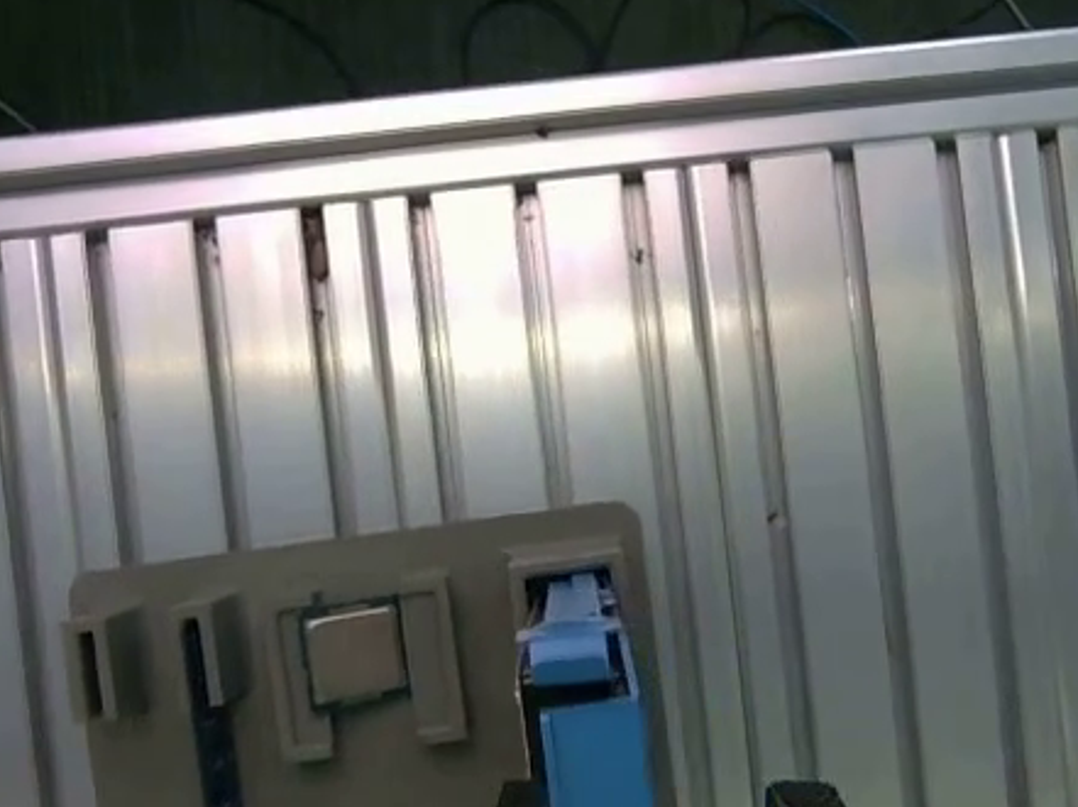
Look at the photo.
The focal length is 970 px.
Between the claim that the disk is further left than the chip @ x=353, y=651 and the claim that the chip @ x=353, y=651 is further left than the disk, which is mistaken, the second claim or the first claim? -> the first claim
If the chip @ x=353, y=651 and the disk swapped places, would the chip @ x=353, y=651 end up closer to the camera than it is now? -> yes
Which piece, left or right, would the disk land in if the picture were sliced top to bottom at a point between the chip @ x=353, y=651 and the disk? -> right
